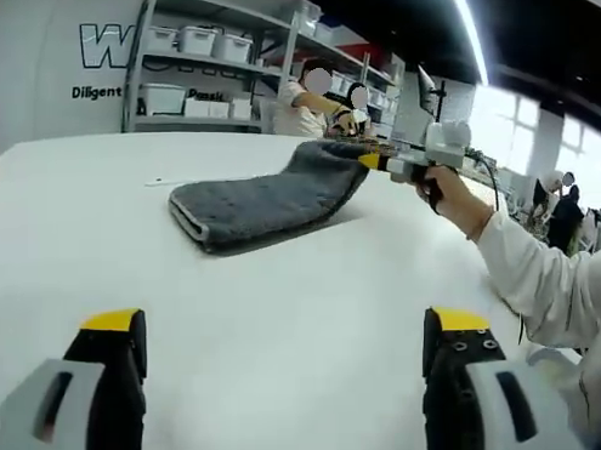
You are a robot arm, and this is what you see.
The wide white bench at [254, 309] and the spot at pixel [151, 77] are 2.720 m apart.
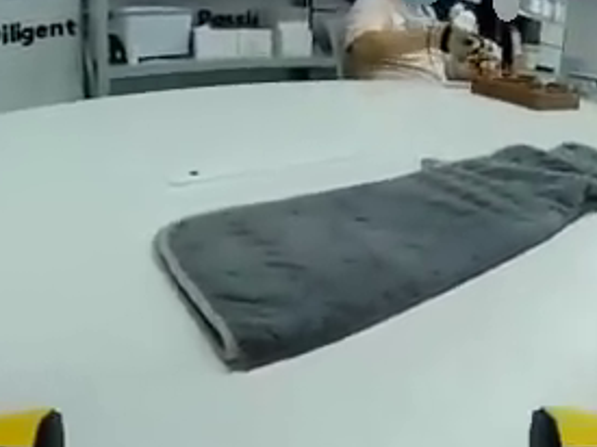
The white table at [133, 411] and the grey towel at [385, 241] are 0.229 m apart.
